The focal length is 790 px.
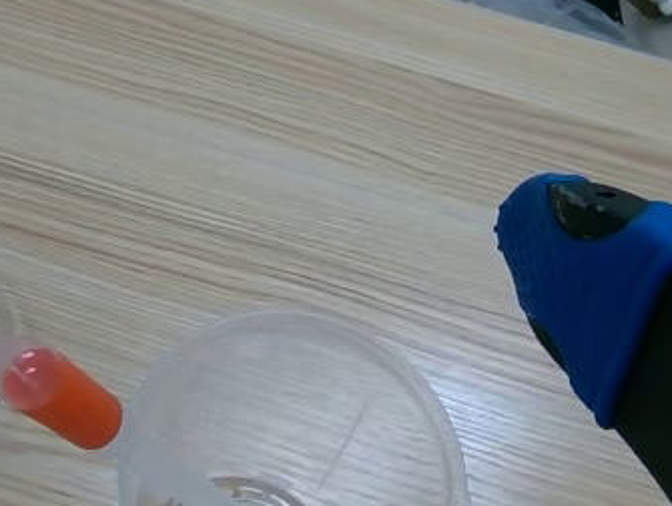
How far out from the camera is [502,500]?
10.92 inches

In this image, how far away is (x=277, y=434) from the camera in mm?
261

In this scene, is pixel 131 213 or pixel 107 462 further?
pixel 131 213

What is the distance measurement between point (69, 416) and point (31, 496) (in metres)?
0.132

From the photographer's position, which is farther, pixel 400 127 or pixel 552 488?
pixel 400 127

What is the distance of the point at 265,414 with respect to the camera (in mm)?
257

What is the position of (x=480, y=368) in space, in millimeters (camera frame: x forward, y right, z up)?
(306, 53, -43)

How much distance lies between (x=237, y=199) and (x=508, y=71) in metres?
0.174

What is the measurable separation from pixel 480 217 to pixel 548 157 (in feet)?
0.189

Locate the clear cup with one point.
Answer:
(289, 504)

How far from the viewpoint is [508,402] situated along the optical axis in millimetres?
300

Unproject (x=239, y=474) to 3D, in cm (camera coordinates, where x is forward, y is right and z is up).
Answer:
(25.9, -3.2, -7.1)

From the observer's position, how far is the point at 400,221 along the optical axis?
339 millimetres

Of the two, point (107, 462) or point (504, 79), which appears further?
point (504, 79)

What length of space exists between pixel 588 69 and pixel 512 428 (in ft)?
0.730

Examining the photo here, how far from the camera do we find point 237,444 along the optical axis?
26.2cm

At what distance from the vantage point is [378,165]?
35.5cm

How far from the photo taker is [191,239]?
31.0 centimetres
